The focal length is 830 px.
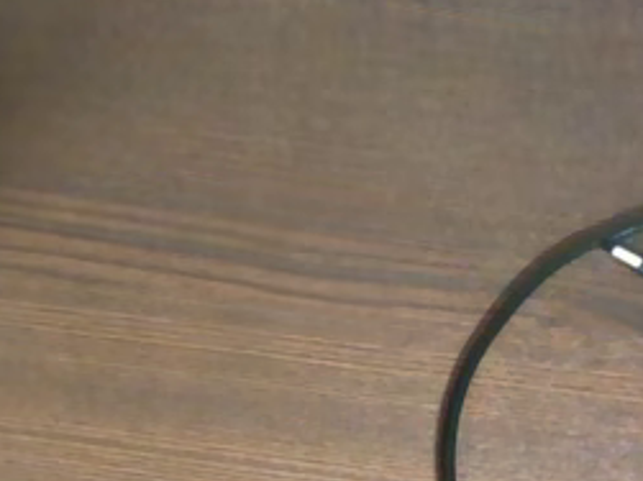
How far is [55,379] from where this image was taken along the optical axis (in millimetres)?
338

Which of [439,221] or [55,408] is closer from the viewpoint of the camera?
[55,408]

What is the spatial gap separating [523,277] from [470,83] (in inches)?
3.60

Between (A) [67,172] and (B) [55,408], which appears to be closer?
(B) [55,408]

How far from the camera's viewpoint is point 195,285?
0.353 m

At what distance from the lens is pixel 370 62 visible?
388 millimetres

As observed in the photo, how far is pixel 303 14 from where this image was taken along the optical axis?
393mm

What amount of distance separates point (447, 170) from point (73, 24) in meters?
0.184

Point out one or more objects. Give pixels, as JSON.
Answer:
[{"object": "cables", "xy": [452, 469]}]

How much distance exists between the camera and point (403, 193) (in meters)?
0.371

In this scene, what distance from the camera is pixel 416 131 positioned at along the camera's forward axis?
38.0cm

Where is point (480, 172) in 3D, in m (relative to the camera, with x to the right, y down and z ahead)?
(0.067, -0.029, 0.376)

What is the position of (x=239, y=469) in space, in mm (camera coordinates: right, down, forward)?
(-34, 94, 333)

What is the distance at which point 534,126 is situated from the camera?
15.11 inches

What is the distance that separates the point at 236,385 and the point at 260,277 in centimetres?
4.7

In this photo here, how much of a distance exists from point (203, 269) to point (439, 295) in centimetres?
10.0

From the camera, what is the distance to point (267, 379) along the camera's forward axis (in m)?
0.344
